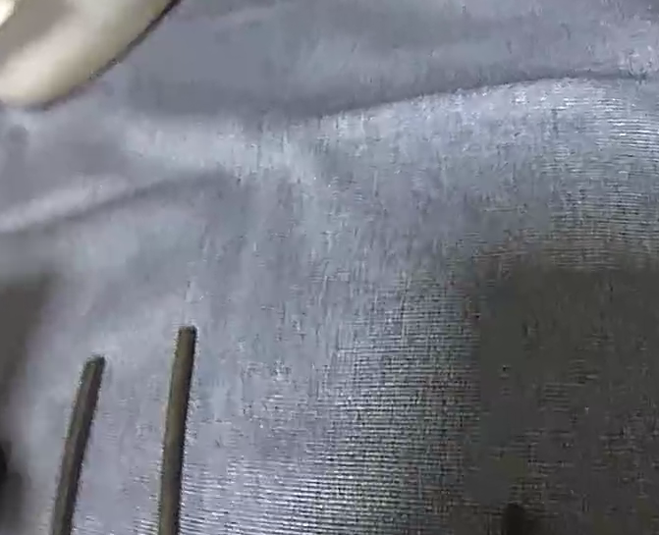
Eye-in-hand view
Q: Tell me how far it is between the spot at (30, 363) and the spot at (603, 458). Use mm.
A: Roughly 209 millimetres
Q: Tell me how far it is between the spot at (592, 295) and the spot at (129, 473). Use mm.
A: Roughly 138 millimetres
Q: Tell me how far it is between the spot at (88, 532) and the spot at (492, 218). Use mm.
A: Roughly 150 millimetres
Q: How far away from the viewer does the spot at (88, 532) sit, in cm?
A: Roughly 16.4 centimetres
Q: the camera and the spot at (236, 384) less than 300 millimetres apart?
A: Yes
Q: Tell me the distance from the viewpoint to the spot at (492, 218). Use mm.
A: Roughly 158 millimetres
